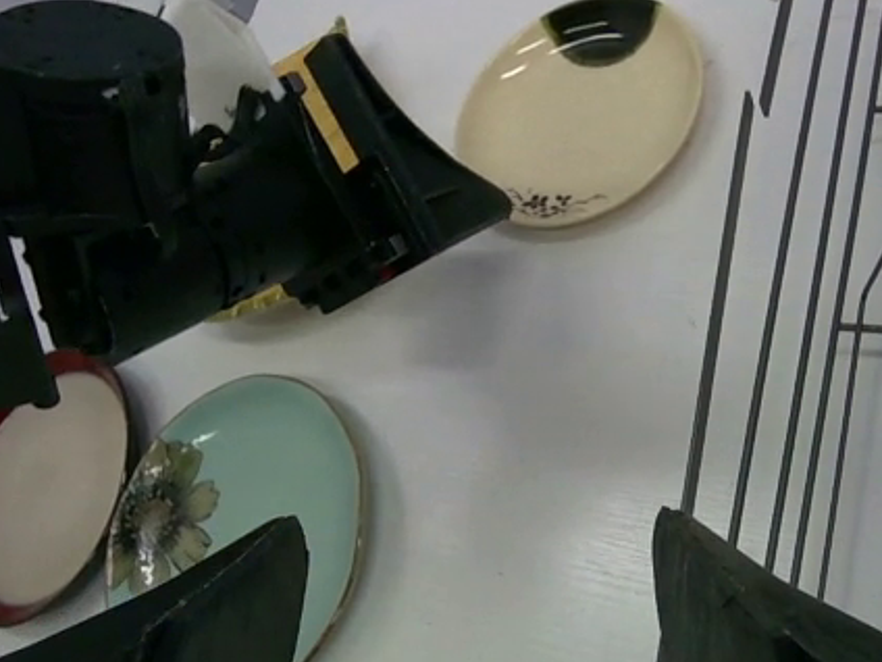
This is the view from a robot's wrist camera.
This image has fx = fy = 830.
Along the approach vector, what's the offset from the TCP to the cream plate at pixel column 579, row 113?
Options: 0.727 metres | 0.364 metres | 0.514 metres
0.364 metres
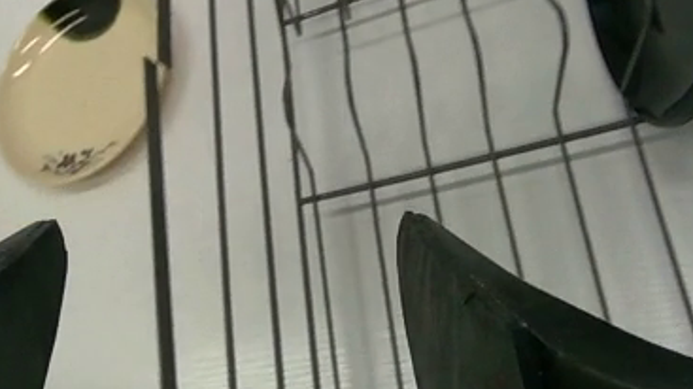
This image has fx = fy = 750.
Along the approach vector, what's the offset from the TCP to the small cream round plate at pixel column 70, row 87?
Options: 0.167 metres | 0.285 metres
0.285 metres
